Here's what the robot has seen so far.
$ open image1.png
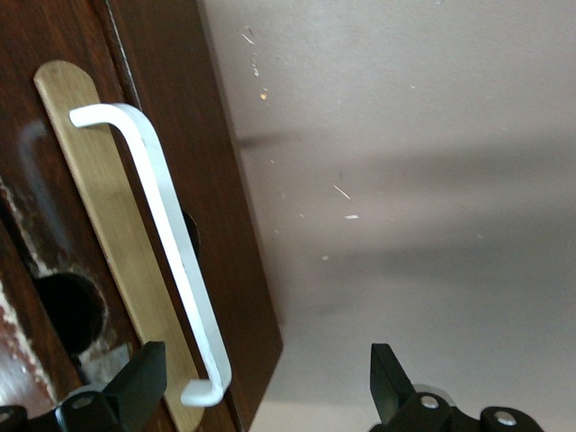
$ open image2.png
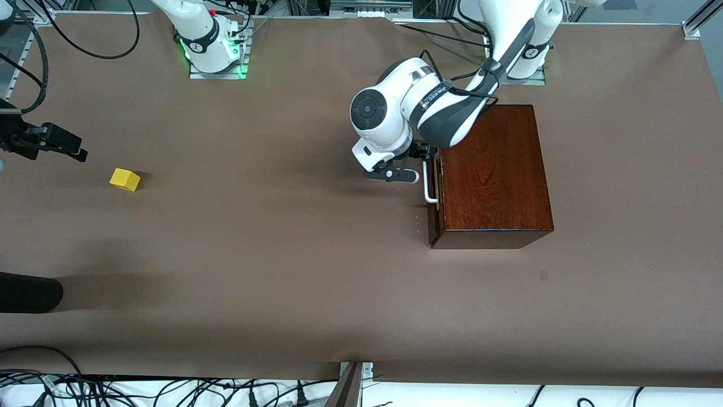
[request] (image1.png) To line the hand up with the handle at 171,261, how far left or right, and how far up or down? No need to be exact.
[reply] The move is 5 cm left and 4 cm up.
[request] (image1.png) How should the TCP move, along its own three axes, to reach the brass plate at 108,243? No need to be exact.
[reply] Should be 7 cm left, 5 cm up and 0 cm forward.
